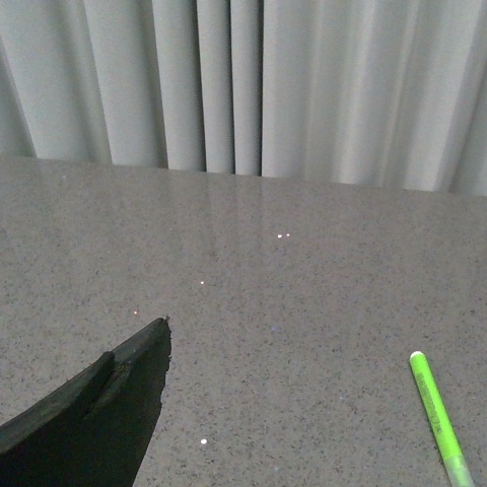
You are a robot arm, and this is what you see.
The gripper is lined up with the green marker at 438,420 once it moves 102 millimetres right and 205 millimetres down.
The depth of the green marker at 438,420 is 316 millimetres.
